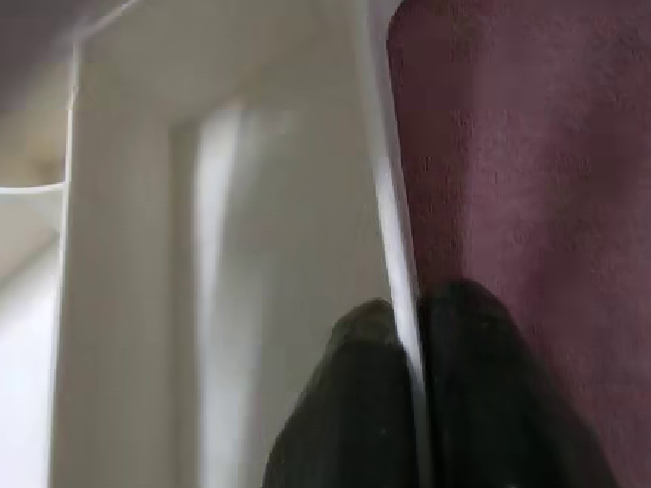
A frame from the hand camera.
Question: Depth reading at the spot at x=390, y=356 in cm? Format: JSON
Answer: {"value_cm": 7.3}

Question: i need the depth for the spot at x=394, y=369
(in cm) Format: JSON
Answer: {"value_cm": 7.1}

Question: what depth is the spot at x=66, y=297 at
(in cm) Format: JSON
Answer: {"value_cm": 12.8}

